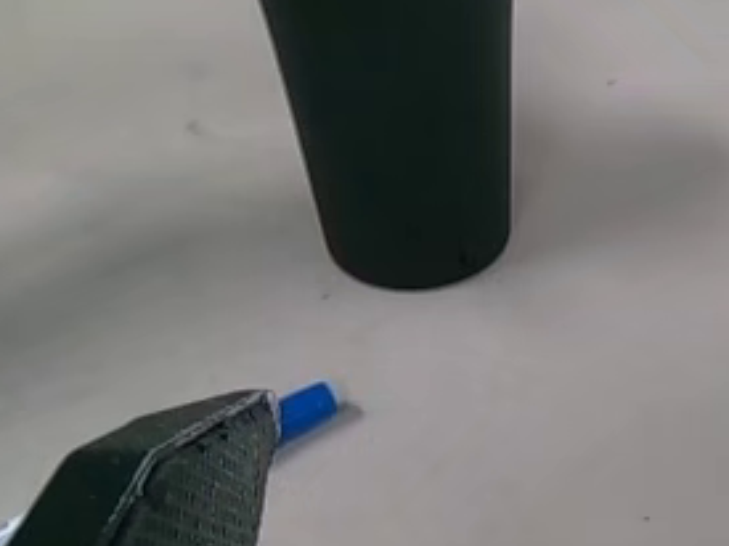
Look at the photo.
> Along the viewing direction, how far away is the point at (x=547, y=234)? Roughly is fine.
339 millimetres.
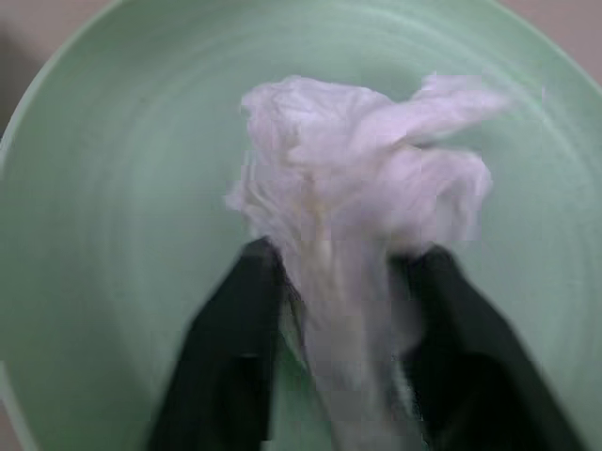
> Along the viewing direction, how far away is the point at (x=185, y=203)? Roughly is fine.
108 millimetres.
